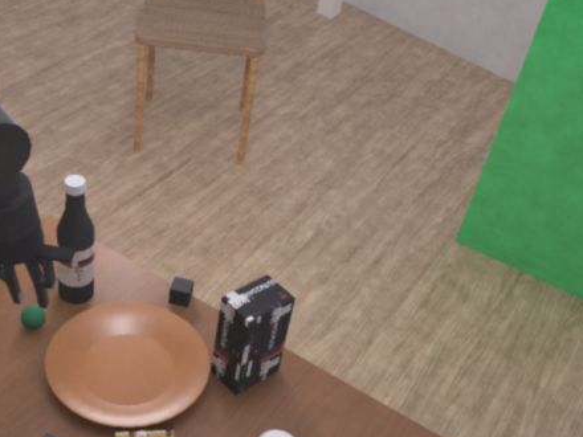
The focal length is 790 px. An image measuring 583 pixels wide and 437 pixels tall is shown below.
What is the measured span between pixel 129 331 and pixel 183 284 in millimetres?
126

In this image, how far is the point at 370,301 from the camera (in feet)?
7.990

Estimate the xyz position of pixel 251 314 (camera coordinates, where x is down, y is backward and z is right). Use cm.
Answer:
(13.4, -110.4, -5.7)

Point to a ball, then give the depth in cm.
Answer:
[33,317], 119.5 cm

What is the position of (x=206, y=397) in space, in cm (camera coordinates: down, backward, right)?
(26.9, -117.6, -12.8)

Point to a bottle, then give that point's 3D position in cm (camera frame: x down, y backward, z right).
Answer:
[77, 237], at (3.0, -119.6, -33.0)

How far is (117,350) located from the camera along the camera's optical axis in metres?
1.212

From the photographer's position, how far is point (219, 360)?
3.897ft

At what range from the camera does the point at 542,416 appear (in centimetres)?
218.9

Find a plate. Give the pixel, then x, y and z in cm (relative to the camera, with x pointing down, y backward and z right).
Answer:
(127,364), at (22.5, -119.3, -25.1)

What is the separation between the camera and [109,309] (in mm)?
1256

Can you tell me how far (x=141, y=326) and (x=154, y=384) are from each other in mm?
118

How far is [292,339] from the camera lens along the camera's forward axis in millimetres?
2251

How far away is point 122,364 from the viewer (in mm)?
1191

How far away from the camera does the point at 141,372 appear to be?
3.890 ft
